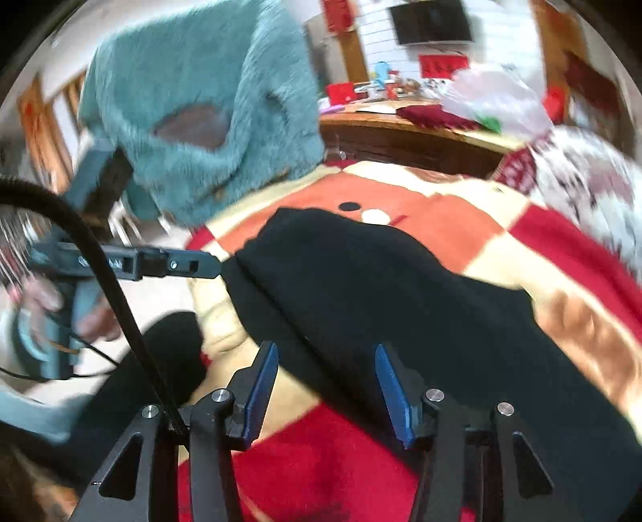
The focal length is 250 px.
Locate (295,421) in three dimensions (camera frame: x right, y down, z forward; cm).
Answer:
(-1.9, 9.4, 15.2)

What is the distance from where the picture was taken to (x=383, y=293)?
0.573ft

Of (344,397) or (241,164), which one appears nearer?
(344,397)

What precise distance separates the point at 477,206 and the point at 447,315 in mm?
182

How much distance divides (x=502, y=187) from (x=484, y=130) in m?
0.43

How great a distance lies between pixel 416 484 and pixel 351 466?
44mm

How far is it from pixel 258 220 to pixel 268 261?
0.551ft

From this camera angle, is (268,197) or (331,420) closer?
(331,420)

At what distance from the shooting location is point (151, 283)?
4.362ft

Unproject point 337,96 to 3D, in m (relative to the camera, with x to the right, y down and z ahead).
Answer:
(0.097, -1.233, 1.267)

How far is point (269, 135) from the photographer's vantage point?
372mm

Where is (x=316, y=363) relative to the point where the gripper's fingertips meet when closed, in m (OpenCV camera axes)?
(-0.005, 0.018, 0.039)

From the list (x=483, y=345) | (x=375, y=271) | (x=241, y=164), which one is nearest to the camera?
(x=483, y=345)

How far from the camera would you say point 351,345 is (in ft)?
0.51

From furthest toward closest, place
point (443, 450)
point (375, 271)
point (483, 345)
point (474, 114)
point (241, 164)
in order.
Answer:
point (474, 114)
point (241, 164)
point (375, 271)
point (483, 345)
point (443, 450)

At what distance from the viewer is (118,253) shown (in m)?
0.11

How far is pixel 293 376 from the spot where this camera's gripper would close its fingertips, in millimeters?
54

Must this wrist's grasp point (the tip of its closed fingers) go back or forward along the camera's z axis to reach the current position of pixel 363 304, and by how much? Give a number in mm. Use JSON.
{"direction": "forward", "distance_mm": 43}

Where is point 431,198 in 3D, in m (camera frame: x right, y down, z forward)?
(0.143, -0.114, 0.290)

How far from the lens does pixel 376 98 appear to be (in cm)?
131.3

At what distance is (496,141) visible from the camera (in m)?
0.45

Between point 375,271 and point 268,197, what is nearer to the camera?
point 375,271

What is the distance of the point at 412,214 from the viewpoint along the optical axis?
0.881 ft

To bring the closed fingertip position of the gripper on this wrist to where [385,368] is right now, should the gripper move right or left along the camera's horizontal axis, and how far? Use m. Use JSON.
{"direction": "right", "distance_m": 0.025}

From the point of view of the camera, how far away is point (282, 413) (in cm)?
15.7

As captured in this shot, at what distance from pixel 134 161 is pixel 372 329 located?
0.44 metres

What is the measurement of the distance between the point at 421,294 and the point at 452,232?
10.3 cm
